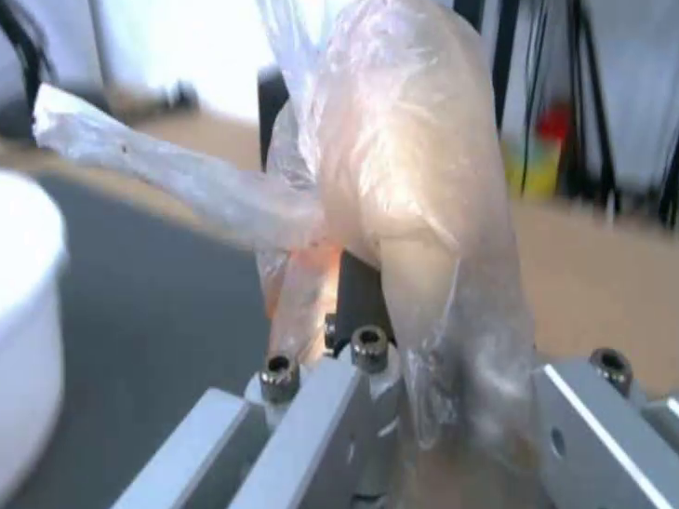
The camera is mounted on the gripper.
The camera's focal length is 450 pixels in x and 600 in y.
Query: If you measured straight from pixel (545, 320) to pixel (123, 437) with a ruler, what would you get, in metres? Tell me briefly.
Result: About 0.349 metres, straight-line.
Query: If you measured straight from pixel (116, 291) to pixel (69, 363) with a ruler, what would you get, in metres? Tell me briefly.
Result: About 0.072 metres, straight-line.
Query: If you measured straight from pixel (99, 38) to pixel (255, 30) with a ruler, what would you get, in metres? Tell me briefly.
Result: About 0.371 metres, straight-line.
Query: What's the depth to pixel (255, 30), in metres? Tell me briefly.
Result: 0.695 metres from the camera.
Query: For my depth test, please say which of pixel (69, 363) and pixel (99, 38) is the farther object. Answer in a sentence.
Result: Pixel (99, 38) lies farther out.
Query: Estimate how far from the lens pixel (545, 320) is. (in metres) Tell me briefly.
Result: 0.410 metres or so.
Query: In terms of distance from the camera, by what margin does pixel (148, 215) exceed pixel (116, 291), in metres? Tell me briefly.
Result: Estimated 0.099 metres.
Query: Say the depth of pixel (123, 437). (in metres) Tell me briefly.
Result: Depth: 0.308 metres.
